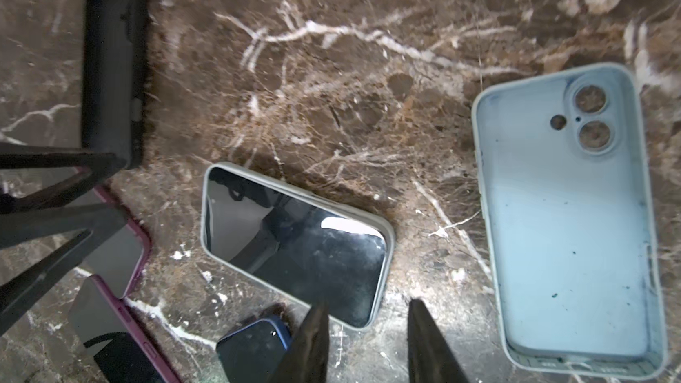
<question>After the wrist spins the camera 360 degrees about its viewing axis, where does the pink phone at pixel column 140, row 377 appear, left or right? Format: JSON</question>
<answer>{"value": "left"}</answer>
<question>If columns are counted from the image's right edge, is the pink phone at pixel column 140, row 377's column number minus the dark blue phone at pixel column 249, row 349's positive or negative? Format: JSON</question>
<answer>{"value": "positive"}</answer>
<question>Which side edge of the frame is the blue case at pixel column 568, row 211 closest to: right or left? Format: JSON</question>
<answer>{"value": "right"}</answer>
